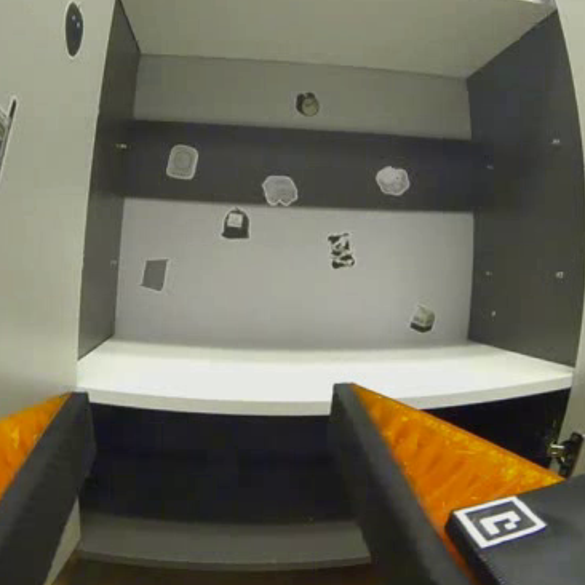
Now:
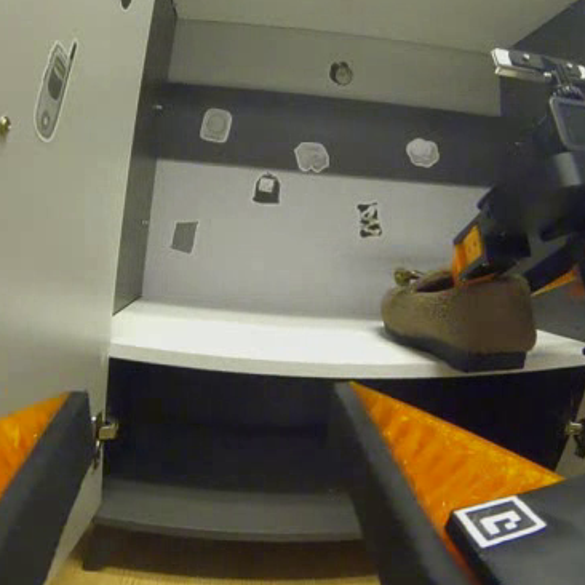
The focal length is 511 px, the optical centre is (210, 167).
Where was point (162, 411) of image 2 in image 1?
[137, 450]
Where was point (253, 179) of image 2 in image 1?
[221, 215]
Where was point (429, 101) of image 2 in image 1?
[397, 128]
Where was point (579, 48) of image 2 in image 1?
[547, 69]
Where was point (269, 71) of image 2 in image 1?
[232, 104]
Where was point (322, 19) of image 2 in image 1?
[284, 50]
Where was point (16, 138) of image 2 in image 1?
out of view
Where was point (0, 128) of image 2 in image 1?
out of view
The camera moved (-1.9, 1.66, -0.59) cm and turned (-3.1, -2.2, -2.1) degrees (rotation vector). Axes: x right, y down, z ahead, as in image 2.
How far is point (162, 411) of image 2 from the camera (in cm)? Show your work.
Same point in image 1: (137, 450)
Lens distortion: too large to triangulate
Estimated depth ~ 61.0 cm
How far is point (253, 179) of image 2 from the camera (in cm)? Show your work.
Same point in image 1: (221, 215)
Lens distortion: too large to triangulate
Estimated depth ~ 67.2 cm
